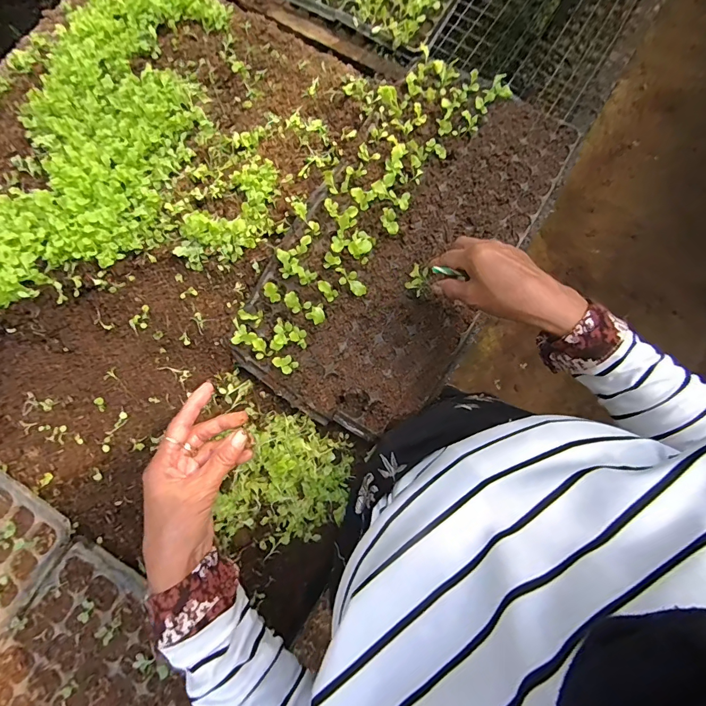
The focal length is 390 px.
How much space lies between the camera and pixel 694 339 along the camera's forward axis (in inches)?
60.06

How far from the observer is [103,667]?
0.411 metres

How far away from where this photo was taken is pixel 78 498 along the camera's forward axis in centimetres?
46.6

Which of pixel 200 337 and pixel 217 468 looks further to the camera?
pixel 200 337

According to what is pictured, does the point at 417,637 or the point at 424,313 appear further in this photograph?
the point at 424,313

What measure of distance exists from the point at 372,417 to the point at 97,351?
36.6cm

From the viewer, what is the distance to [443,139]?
0.541m

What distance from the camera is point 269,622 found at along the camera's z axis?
0.455 metres

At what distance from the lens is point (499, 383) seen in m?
1.439

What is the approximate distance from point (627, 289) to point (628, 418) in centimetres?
152.0

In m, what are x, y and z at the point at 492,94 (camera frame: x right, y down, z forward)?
(0.207, -0.383, 0.574)

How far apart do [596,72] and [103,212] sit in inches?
33.17

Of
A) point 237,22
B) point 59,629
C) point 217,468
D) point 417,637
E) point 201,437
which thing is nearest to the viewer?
point 417,637

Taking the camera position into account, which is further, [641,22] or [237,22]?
[641,22]

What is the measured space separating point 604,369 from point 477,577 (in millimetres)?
228

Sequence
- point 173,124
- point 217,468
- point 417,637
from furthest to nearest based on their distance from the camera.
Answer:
point 173,124 → point 217,468 → point 417,637

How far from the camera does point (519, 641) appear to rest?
176 millimetres

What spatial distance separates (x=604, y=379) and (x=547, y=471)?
16.6 centimetres

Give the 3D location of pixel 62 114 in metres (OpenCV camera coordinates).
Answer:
(-0.415, -0.341, 0.555)

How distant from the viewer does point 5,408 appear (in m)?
0.496

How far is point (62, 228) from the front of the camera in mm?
503

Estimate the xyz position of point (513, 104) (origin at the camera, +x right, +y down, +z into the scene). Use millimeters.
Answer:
(241, -373, 582)

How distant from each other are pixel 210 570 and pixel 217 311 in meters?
0.304
